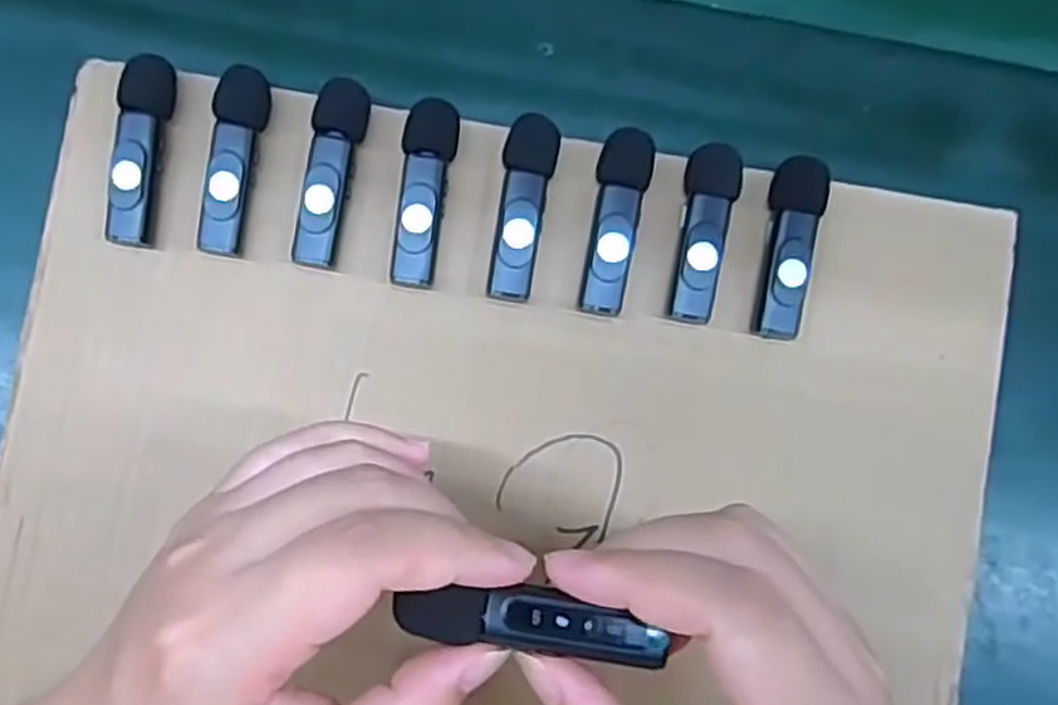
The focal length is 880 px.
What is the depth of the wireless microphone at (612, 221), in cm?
31.3
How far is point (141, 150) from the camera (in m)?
0.303
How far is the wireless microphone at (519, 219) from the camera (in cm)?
31.6
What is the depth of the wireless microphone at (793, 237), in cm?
31.6
